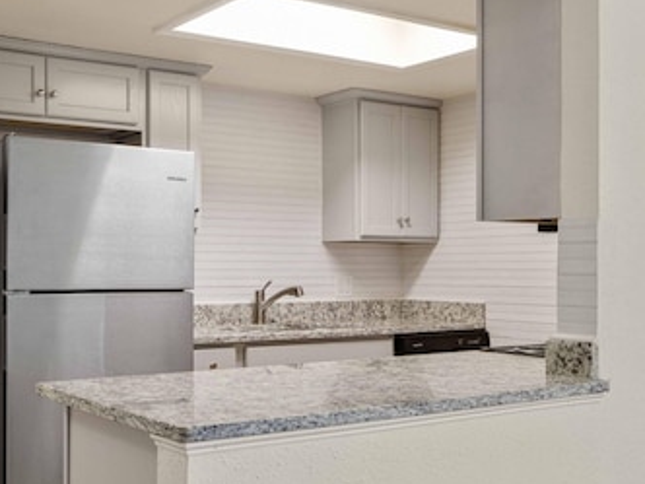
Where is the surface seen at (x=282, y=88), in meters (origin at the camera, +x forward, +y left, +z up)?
(4.85, 0.22, 0.84)

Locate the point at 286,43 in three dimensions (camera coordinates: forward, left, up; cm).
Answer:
(396, 16, 88)

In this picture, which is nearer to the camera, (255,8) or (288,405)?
(288,405)

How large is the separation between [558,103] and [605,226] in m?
0.38

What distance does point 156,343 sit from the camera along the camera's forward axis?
347 centimetres

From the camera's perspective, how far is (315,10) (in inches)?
159

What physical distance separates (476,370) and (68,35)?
2.23m

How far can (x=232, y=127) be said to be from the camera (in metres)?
4.80

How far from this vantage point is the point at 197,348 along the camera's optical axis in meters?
3.84

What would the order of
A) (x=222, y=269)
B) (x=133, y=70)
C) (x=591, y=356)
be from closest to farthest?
(x=591, y=356) < (x=133, y=70) < (x=222, y=269)

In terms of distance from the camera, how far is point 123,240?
3388 millimetres

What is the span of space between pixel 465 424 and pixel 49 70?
8.24 feet

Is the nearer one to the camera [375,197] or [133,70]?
[133,70]

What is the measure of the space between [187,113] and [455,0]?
4.75ft

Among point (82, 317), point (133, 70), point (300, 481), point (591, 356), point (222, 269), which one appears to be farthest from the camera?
point (222, 269)

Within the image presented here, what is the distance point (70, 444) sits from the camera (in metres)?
2.13

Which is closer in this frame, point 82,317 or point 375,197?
point 82,317

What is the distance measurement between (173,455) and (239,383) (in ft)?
1.67

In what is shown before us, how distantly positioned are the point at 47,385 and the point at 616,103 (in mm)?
1708

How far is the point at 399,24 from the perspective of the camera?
171 inches

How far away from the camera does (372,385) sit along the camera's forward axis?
7.13ft

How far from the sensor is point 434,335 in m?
4.77

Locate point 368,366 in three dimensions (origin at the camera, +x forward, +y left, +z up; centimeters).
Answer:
(255, -13, -36)
